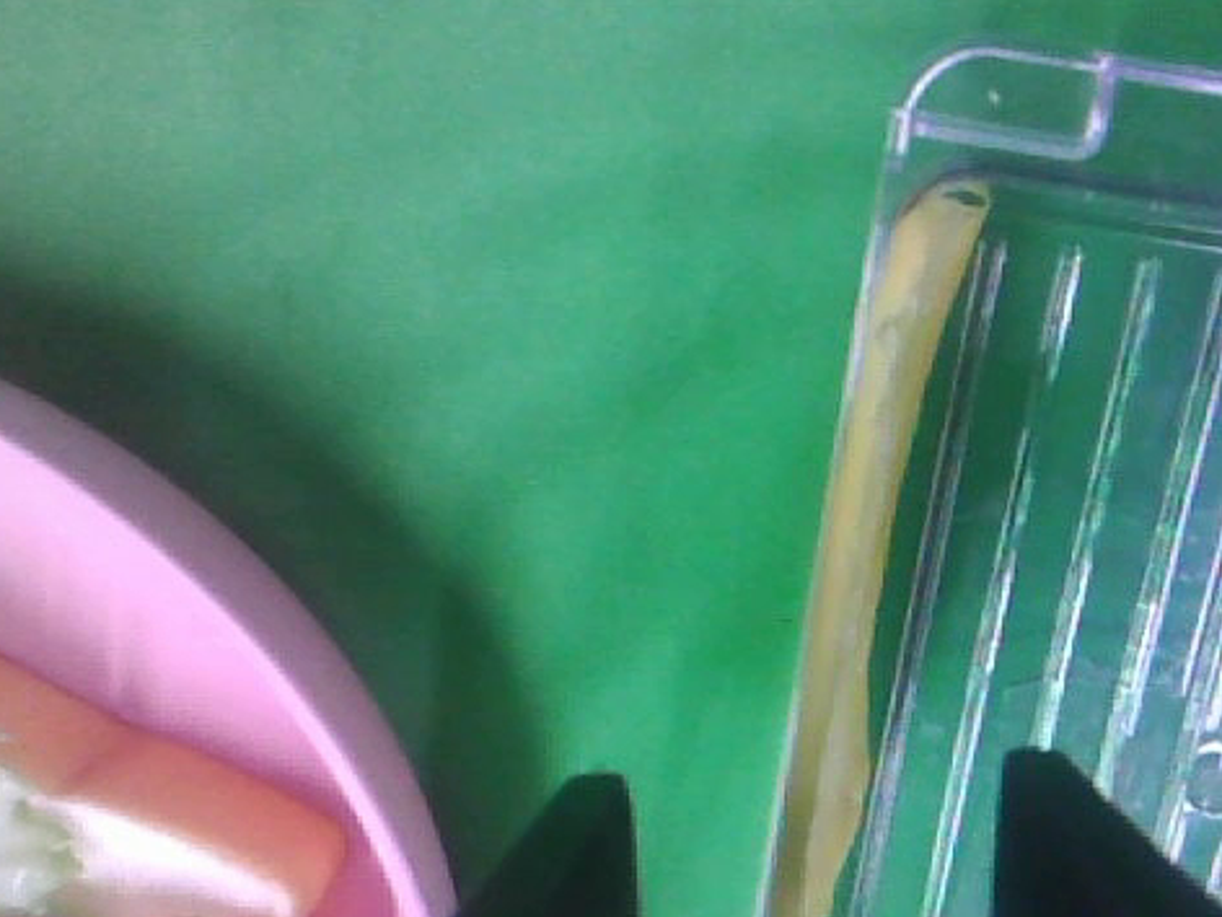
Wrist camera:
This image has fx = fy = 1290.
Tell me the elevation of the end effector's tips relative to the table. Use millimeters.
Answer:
83 mm
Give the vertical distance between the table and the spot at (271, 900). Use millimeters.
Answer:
23 mm
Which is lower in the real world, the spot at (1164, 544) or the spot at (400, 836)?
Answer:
the spot at (1164, 544)
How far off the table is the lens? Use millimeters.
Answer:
191 mm
